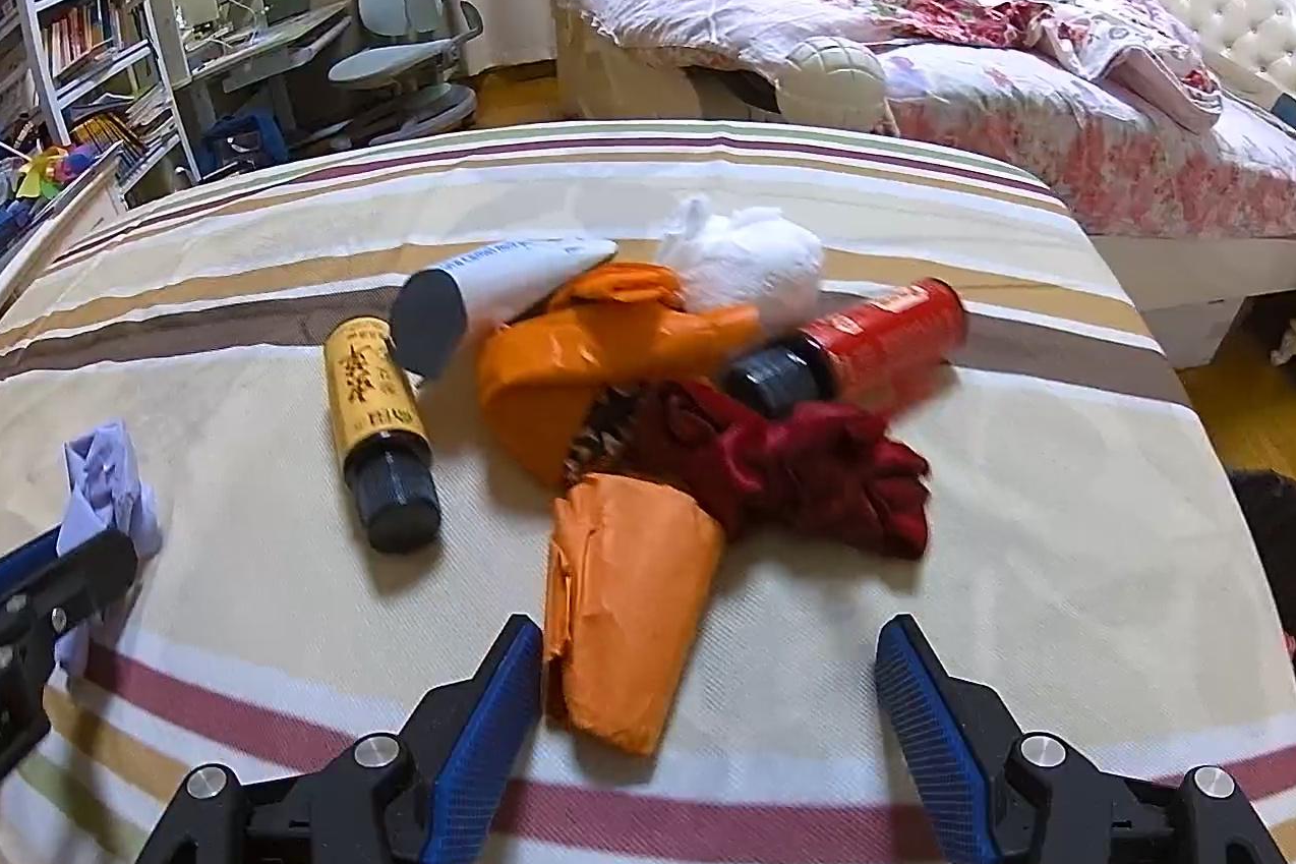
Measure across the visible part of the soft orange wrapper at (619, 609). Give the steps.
True size ~ 2.9 cm
Opposite edges: (547, 585), (696, 636)
Size in the image = sqrt((696 - 547)**2 + (636 - 585)**2) = 157 px
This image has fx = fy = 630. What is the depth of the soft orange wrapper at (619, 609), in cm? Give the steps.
Distance from the camera = focal length * true size / size in the image = 630 * 2.9 / 157 = 11.6 cm
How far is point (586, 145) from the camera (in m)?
0.281
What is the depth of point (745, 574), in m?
0.134
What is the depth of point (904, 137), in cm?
51.6
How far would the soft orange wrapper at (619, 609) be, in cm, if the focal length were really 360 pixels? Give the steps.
Distance from the camera = focal length * true size / size in the image = 360 * 2.9 / 157 = 6.6 cm
